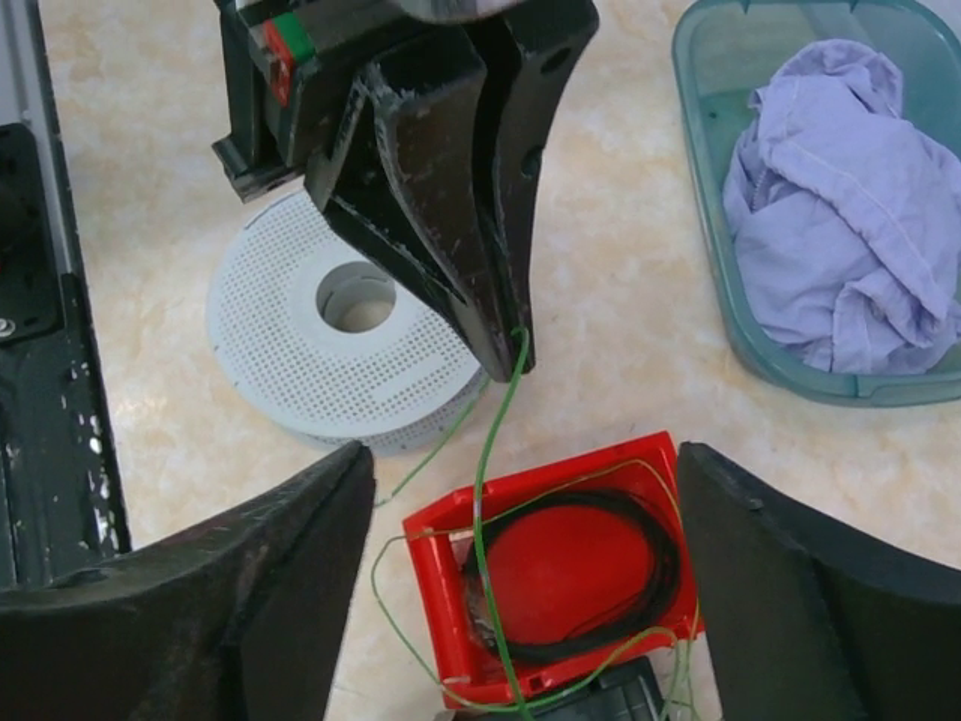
the white spool L/R of the gripper: Left.
end effector to the lavender cloth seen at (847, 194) axial: 0.323 m.
required lateral move for the lavender cloth: Right.
forward distance from the jaw tips along the gripper's axis to the white spool: 0.200 m.
forward distance from the jaw tips along the gripper's axis to the red box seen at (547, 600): 0.084 m.
the red box lateral position vs fingertips: Right by 0.005 m.
